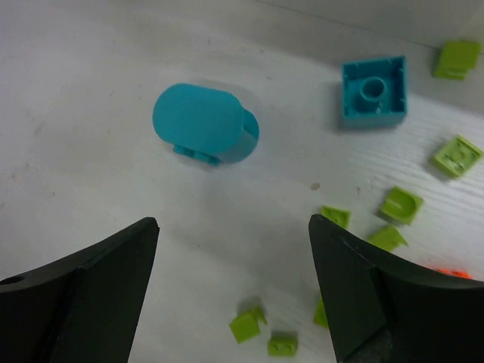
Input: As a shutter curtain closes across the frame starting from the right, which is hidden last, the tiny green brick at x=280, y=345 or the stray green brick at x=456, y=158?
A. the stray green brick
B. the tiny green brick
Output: B
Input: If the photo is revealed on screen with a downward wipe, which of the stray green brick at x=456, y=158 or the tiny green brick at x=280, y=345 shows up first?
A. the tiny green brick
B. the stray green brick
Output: B
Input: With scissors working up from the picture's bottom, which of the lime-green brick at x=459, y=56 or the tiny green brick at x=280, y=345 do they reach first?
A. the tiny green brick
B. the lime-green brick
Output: A
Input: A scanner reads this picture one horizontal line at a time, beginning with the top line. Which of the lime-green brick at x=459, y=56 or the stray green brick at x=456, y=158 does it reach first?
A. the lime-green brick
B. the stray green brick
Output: A
